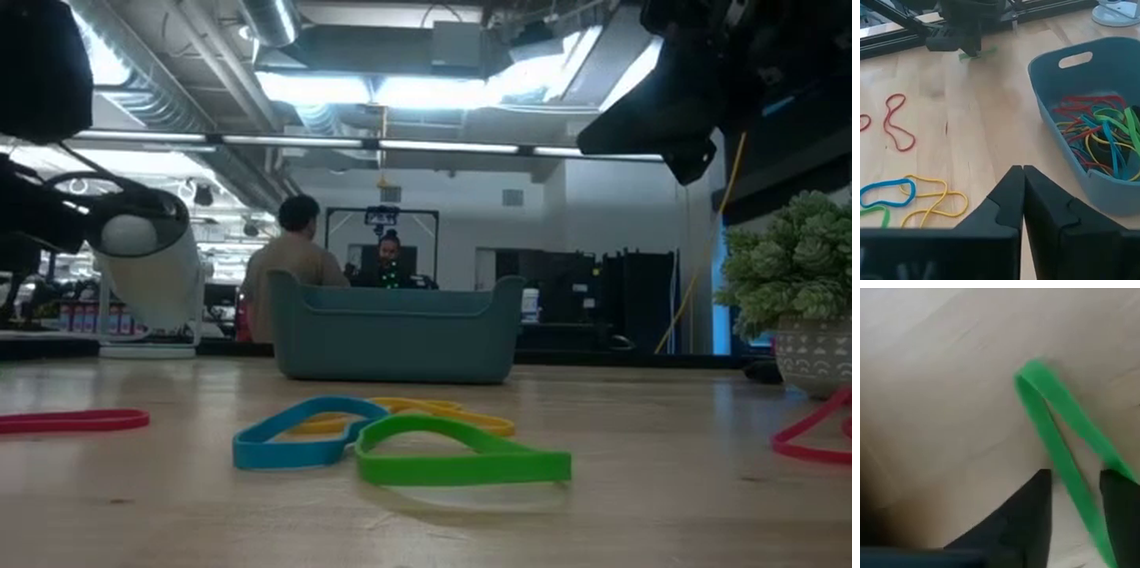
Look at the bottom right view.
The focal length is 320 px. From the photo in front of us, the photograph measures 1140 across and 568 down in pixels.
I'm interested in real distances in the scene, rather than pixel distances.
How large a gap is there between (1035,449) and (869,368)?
2.36 inches

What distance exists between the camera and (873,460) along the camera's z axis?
0.12 metres

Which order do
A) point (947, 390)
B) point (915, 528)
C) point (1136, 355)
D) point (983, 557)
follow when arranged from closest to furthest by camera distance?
point (983, 557) < point (1136, 355) < point (947, 390) < point (915, 528)

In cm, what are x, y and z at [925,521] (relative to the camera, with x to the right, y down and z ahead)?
(-2.7, 3.5, 12.2)

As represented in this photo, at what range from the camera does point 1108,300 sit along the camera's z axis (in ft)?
0.27

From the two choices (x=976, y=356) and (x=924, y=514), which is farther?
(x=924, y=514)

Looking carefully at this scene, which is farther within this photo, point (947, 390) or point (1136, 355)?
point (947, 390)

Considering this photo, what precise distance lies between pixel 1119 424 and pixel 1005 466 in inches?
1.52

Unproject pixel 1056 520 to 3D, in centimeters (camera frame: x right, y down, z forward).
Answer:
(1.9, 3.1, 10.5)

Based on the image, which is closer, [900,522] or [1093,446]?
[1093,446]

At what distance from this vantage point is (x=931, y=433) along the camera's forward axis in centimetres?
11.0

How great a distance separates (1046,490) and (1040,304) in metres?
0.05

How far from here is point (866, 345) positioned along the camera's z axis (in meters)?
0.11

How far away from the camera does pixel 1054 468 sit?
0.10 meters

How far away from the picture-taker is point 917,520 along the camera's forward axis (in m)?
0.12

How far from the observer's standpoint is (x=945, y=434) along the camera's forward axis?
0.11 m

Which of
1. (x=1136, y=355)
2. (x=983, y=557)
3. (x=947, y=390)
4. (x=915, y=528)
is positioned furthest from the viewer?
(x=915, y=528)

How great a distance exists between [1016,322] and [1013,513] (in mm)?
52

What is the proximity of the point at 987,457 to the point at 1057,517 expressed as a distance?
1.22 inches

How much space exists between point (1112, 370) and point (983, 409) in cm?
4.1

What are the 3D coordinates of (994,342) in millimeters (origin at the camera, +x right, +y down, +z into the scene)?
(-1, -25, 94)

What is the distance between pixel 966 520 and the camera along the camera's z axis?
0.382 ft

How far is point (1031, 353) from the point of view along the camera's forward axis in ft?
0.30
